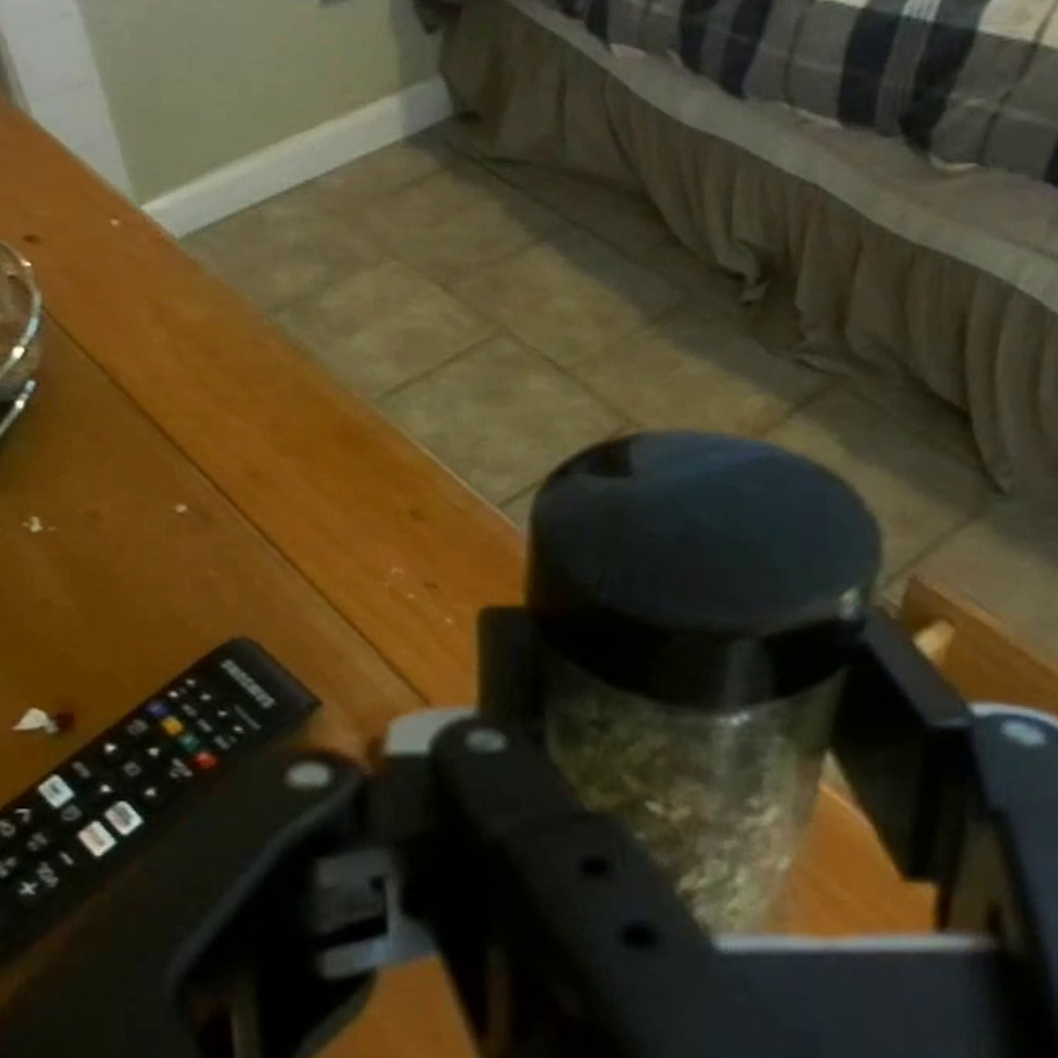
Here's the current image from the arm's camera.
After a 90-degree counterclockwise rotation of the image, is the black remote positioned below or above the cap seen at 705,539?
Below
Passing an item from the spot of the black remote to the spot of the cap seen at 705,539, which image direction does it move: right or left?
Right
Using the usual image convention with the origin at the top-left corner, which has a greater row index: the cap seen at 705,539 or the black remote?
The black remote
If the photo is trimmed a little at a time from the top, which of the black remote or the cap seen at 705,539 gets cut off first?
The cap
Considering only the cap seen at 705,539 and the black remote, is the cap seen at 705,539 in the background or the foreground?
The foreground
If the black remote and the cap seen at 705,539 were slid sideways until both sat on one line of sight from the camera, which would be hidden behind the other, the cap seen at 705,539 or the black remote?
The black remote
